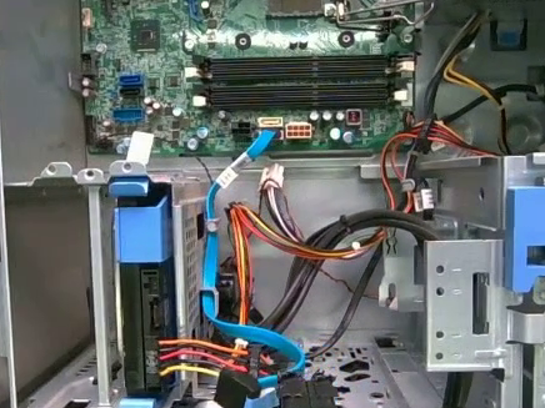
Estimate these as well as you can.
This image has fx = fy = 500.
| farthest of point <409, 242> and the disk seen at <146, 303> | point <409, 242> |
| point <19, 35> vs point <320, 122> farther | point <320, 122> |
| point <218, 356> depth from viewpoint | 9.2 inches |
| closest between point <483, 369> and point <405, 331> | point <483, 369> |
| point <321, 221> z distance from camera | 15.1 inches |
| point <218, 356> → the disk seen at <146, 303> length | 1.7 inches |
